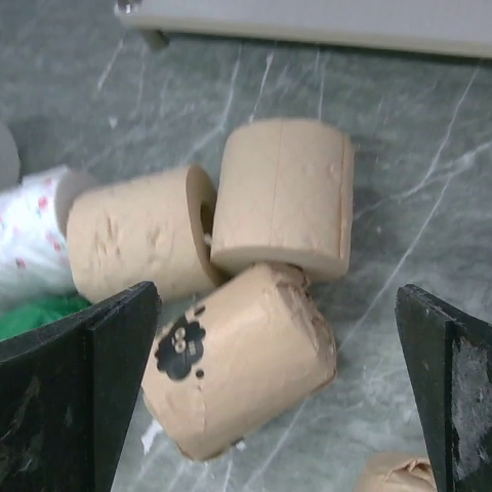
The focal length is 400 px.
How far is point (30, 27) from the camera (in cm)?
59.6
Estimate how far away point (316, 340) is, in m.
0.270
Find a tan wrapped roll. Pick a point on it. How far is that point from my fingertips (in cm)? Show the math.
Where the fingertips would meet: pixel (283, 288), depth ≈ 14.9 cm
Tan wrapped roll: pixel (238, 359), depth ≈ 26.2 cm
Ahead = object depth − fingertip depth = 26.2 − 14.9 = 11.3 cm
Right of the fingertips ≈ -3.2 cm
Down from the fingertips ≈ 5.9 cm
Total distance = √(ahead² + right² + down²) = √(11.3² + (-3.2)² + 5.9²) = 13.1 cm
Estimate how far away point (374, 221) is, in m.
0.382
